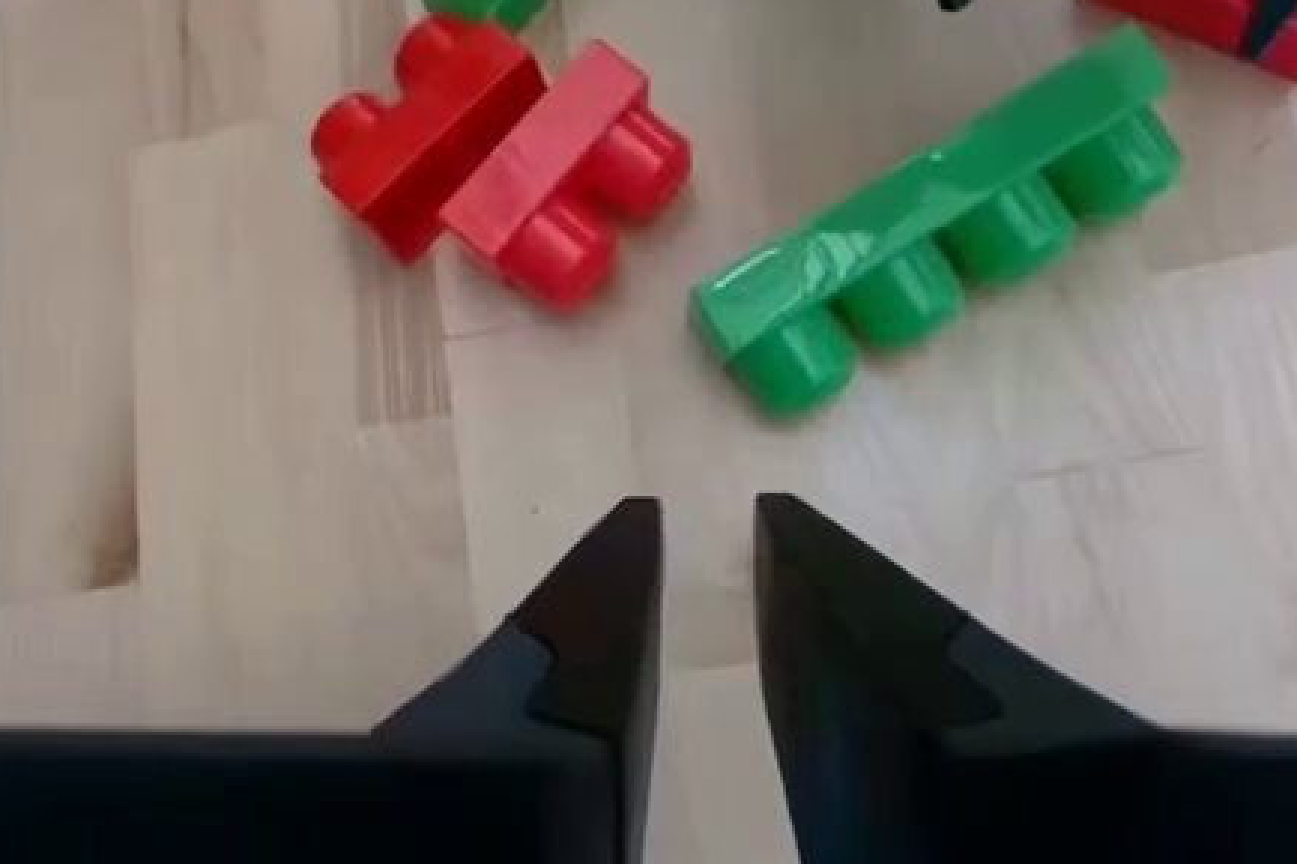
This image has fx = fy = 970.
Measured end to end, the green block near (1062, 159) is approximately one hundred eighteen millimetres.
